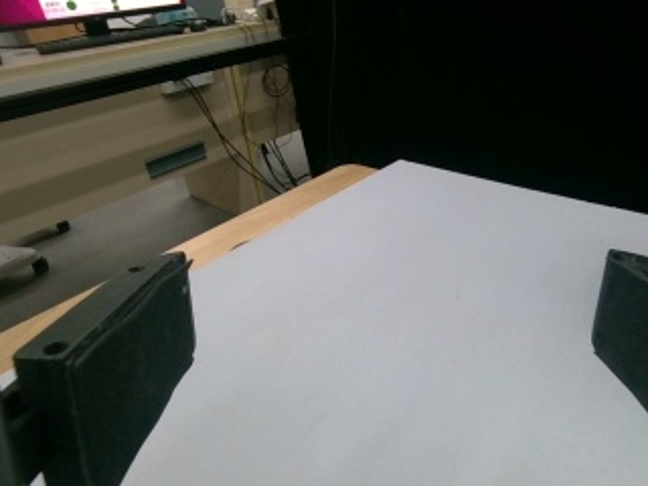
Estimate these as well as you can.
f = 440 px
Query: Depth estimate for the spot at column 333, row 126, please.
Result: 1.51 metres
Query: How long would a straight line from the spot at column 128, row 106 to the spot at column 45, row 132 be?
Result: 0.24 metres
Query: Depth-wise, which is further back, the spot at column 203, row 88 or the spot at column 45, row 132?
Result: The spot at column 203, row 88
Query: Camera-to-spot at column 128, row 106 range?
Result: 1.35 metres
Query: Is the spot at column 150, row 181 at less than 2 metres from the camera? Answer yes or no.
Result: Yes
